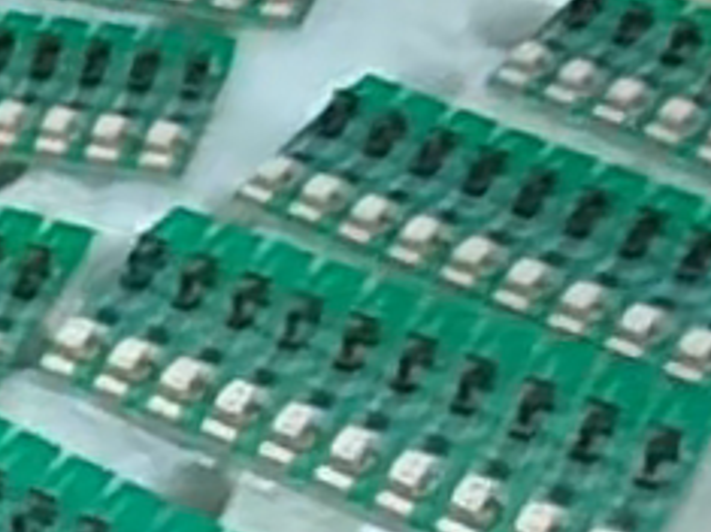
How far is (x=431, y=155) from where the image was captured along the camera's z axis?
525 millimetres

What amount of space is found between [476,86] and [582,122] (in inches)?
1.22

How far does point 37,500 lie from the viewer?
1.446 feet

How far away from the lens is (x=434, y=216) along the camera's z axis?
507 mm

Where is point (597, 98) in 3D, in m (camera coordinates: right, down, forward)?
(0.060, -0.043, 0.538)

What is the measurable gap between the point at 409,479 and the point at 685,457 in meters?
0.057

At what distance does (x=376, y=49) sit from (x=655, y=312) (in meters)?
0.119

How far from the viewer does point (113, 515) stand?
1.437 feet

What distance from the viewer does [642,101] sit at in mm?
537

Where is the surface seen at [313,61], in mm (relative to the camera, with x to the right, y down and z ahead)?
(-11, -54, 556)

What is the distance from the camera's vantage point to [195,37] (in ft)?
1.852

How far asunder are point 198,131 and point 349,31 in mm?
58

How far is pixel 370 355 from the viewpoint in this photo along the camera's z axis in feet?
1.546

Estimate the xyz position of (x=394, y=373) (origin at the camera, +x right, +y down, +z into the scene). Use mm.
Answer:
(8, 24, 468)

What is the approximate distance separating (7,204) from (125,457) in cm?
9.4

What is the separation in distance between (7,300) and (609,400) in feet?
0.461

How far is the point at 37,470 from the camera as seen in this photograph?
448 millimetres

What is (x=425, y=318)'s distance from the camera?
1.573ft
